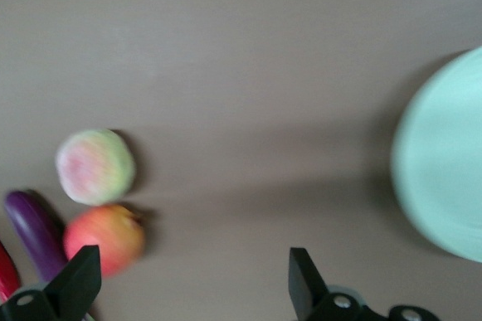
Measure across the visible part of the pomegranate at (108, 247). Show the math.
Actual size ≈ 7.3 cm
Edge pixels: (87, 211), (122, 270)
Size in pixels = √((122 − 87)² + (270 − 211)²) = 69 px
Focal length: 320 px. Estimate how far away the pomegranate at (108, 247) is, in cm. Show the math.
Distance = focal length × actual size / size in pixels = 320 × 7.3 / 69 = 33.9 cm
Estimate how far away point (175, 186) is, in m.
0.373
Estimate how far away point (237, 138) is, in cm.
35.6
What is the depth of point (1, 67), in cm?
37.5
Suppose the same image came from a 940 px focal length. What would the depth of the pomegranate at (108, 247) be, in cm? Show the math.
Distance = focal length × actual size / size in pixels = 940 × 7.3 / 69 = 99.4 cm
